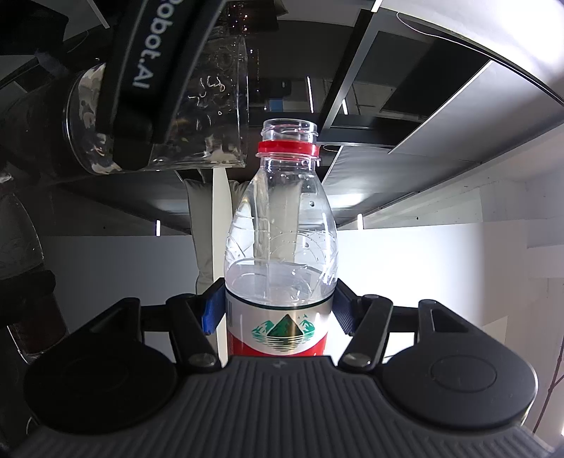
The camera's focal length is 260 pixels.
> What's the camera's distance to the spot at pixel 480,133? No need to be exact.
About 1.5 meters.
> Find the distance between the spot at pixel 304,295 and the camera. No need to be exact.
Maybe 0.1 meters.
> need distance the mug near 212,116 to the spot at pixel 476,166
No need to be exact.
Roughly 3.0 meters in a straight line.
> How far back from the lens is the spot at pixel 391,116? No need to be exact.
2.0 meters from the camera.
> Could you figure out which of the spot at pixel 476,166 and the mug near 212,116 is farther away?
The spot at pixel 476,166 is the more distant one.
